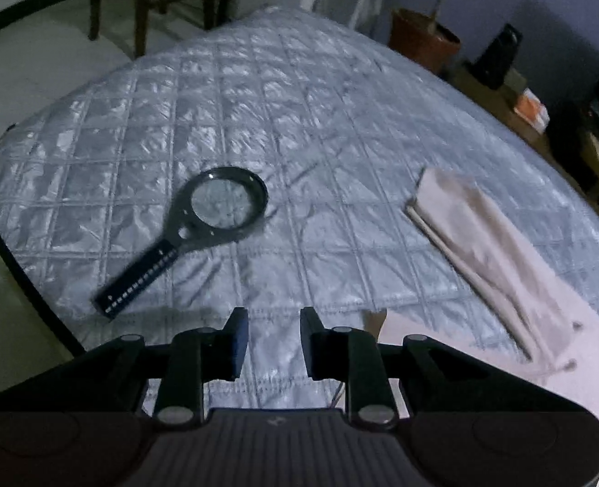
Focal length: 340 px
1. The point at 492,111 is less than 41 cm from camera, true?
no
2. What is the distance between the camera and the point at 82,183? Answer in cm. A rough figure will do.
25
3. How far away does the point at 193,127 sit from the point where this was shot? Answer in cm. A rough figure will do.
31
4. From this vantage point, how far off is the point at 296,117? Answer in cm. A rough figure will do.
36
